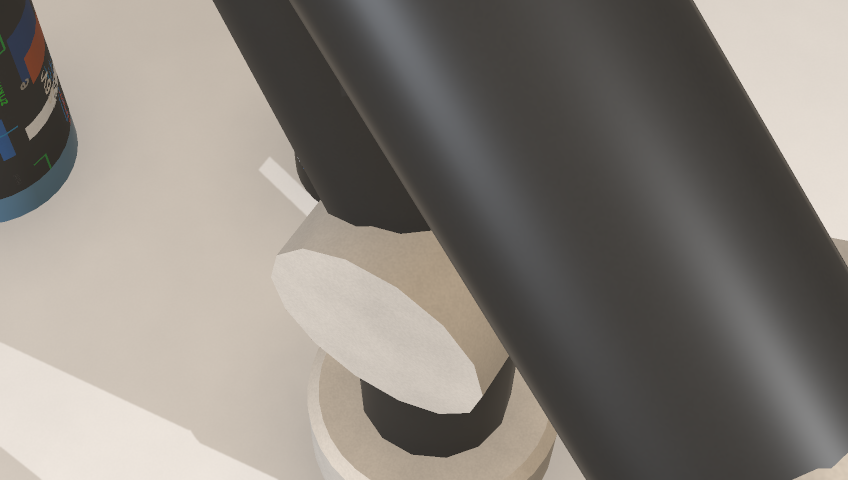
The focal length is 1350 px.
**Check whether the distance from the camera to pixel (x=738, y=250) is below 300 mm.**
yes

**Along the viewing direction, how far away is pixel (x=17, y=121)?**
approximately 486 mm

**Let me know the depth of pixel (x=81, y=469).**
approximately 473 mm

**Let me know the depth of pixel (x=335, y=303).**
approximately 353 mm

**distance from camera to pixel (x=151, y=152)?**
approximately 544 mm

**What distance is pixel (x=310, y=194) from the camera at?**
approximately 534 mm

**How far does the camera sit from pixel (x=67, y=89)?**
approximately 559 mm

